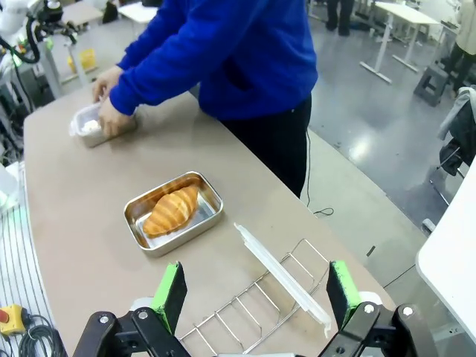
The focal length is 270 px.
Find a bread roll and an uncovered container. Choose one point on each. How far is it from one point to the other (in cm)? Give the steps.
Bread roll: at (175, 207), depth ≈ 53.0 cm
Uncovered container: at (137, 210), depth ≈ 54.2 cm
Offset in the image plane ≈ 8.7 cm
Depth offset = 54.2 - 53.0 = 1.2 cm
Straight-line distance = √(offset in the image plane² + depth offset²) = √(8.7² + 1.2²) = 8.8 cm
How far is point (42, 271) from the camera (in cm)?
47.2
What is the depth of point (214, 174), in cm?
64.2
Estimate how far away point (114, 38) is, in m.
3.185
